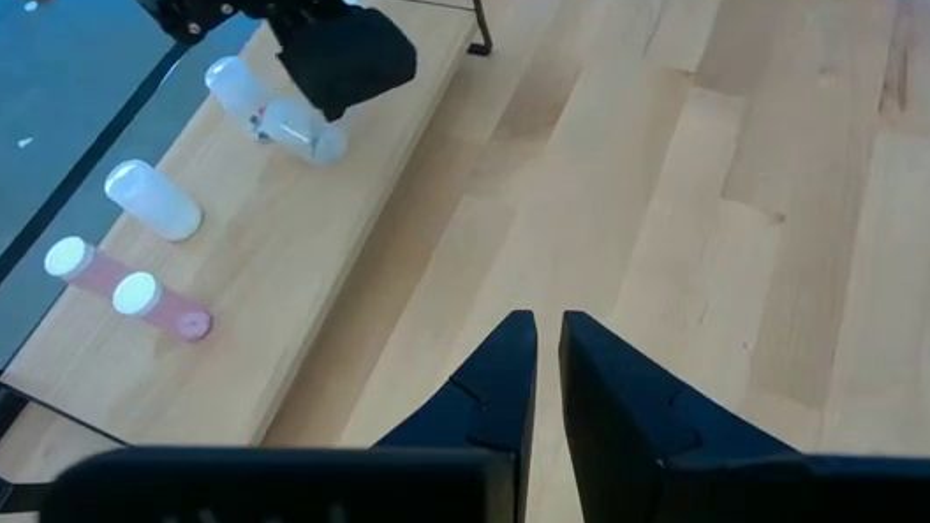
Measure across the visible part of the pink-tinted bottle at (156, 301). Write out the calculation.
Physical span ≈ 6.4 cm
Endpoints: (116, 285), (212, 325)
Span in pixels = √((212 − 116)² + (325 − 285)²) = 104 px
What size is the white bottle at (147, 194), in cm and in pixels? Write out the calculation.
Physical span ≈ 6.6 cm
Endpoints: (115, 169), (193, 232)
Span in pixels = √((193 − 115)² + (232 − 169)²) = 100 px
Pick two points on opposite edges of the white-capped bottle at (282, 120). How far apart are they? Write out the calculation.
Physical span ≈ 11.1 cm
Endpoints: (207, 71), (341, 158)
Span in pixels = √((341 − 207)² + (158 − 71)²) = 160 px
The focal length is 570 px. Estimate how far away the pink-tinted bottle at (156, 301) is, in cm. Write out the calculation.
Depth = focal length × physical span ÷ span in pixels = 570 × 6.4 ÷ 104 = 35.1 cm
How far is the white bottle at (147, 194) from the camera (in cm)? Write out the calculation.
Depth = focal length × physical span ÷ span in pixels = 570 × 6.6 ÷ 100 = 37.6 cm
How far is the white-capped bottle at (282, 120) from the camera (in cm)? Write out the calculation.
Depth = focal length × physical span ÷ span in pixels = 570 × 11.1 ÷ 160 = 39.5 cm
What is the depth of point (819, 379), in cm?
35.8
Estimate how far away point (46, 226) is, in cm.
167.7
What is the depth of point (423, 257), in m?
0.438
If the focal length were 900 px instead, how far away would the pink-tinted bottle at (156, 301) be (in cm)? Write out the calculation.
Depth = focal length × physical span ÷ span in pixels = 900 × 6.4 ÷ 104 = 55.4 cm
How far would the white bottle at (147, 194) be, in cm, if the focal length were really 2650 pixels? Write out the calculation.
Depth = focal length × physical span ÷ span in pixels = 2650 × 6.6 ÷ 100 = 174.9 cm
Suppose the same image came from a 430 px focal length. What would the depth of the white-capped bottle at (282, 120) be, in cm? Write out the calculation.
Depth = focal length × physical span ÷ span in pixels = 430 × 11.1 ÷ 160 = 29.8 cm
